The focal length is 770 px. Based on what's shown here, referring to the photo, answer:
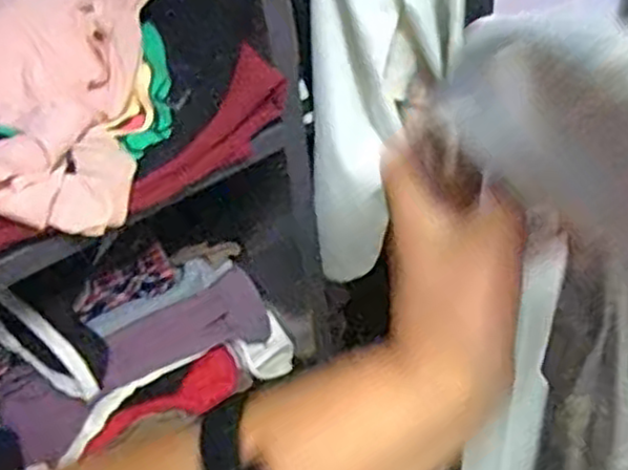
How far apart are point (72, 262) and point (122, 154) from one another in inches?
6.99

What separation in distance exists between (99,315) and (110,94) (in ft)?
0.81

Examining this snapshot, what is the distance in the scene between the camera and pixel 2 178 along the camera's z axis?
0.41 meters

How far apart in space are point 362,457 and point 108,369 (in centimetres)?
35.8

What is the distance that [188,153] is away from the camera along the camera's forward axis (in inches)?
18.45

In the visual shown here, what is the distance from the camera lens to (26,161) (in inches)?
16.74

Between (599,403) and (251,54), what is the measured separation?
0.31 m

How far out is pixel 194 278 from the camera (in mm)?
690

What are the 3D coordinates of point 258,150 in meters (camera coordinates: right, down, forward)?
(-0.037, -0.056, 0.509)

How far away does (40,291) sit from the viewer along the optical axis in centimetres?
59.8

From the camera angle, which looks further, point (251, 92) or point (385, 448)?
point (251, 92)

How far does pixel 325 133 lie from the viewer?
0.59m

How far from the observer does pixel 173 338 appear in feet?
2.17

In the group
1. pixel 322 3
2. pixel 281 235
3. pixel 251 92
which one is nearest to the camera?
pixel 251 92

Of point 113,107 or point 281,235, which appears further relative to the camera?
point 281,235

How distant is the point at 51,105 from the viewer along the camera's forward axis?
1.527 feet

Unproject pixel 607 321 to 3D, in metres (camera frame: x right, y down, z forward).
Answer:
(0.160, 0.047, 0.420)

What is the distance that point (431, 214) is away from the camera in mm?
336

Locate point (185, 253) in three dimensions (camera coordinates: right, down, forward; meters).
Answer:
(-0.116, 0.016, 0.690)

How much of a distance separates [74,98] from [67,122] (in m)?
0.02

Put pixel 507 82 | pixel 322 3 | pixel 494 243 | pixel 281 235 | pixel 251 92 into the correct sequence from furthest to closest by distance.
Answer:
1. pixel 281 235
2. pixel 322 3
3. pixel 251 92
4. pixel 494 243
5. pixel 507 82

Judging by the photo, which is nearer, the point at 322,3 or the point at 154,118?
the point at 154,118

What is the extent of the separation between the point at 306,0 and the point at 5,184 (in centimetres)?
24.9
